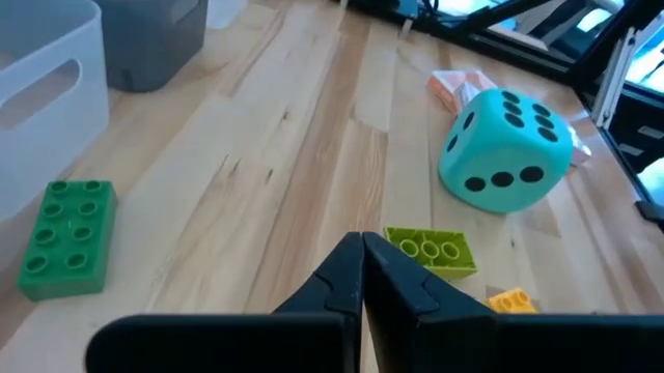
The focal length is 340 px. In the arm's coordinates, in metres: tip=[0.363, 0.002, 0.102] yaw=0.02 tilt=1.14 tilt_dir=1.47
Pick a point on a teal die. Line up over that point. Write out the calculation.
Teal die: pixel (505, 150)
Spot straight below the gripper: (303, 359)
Offset right in the picture ~ 0.136 m
Offset up in the picture ~ 0.138 m
Picture right, in the arm's axes = (cos(yaw), sin(yaw)) = (cos(0.02), sin(0.02)) = (1.000, 0.020)
Picture up, in the arm's axes = (-sin(yaw), cos(yaw)) = (-0.020, 1.000)
Move = offset right * picture right + offset up * picture up = 0.136 * (1.000, 0.020) + 0.138 * (-0.020, 1.000) = (0.133, 0.141) m
New position = tip + move = (0.363, 0.002) + (0.133, 0.141) = (0.496, 0.143) m
Distance to move = sqrt(0.133**2 + 0.141**2) = 0.194 m
Lined up already (within 0.02 m)? 0.194 >= 0.02, so no
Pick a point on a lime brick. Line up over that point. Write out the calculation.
Lime brick: pixel (431, 252)
Spot straight below the gripper: (303, 359)
Offset right in the picture ~ 0.082 m
Offset up in the picture ~ 0.071 m
Picture right, in the arm's axes = (cos(yaw), sin(yaw)) = (cos(0.02), sin(0.02)) = (1.000, 0.020)
Picture up, in the arm's axes = (-sin(yaw), cos(yaw)) = (-0.020, 1.000)
Move = offset right * picture right + offset up * picture up = 0.082 * (1.000, 0.020) + 0.071 * (-0.020, 1.000) = (0.081, 0.073) m
New position = tip + move = (0.363, 0.002) + (0.081, 0.073) = (0.444, 0.075) m
Distance to move = sqrt(0.081**2 + 0.073**2) = 0.109 m
Lined up already (within 0.02 m)? 0.109 >= 0.02, so no
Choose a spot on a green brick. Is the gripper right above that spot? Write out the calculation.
Green brick: pixel (65, 237)
Spot straight below the gripper: (303, 359)
Offset right in the picture ~ -0.134 m
Offset up in the picture ~ 0.042 m
Picture right, in the arm's axes = (cos(yaw), sin(yaw)) = (cos(0.02), sin(0.02)) = (1.000, 0.020)
Picture up, in the arm's axes = (-sin(yaw), cos(yaw)) = (-0.020, 1.000)
Move = offset right * picture right + offset up * picture up = -0.134 * (1.000, 0.020) + 0.042 * (-0.020, 1.000) = (-0.135, 0.039) m
New position = tip + move = (0.363, 0.002) + (-0.135, 0.039) = (0.228, 0.041) m
Distance to move = sqrt((-0.135)**2 + 0.039**2) = 0.141 m
Lined up (within 0.02 m)? 0.141 >= 0.02, so no
